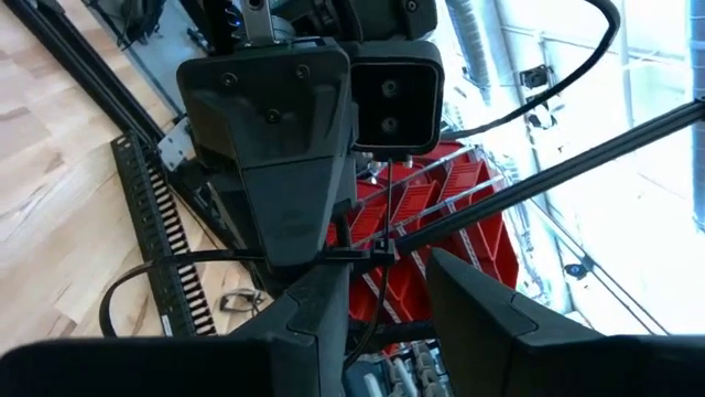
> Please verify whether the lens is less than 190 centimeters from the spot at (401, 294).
no
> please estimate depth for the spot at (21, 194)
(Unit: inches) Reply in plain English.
In this image, the depth of the spot at (21, 194) is roughly 16.1 inches.
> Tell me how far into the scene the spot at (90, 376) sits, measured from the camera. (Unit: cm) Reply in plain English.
The spot at (90, 376) has a depth from the camera of 3.5 centimeters.
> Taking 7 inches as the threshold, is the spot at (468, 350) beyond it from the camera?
no
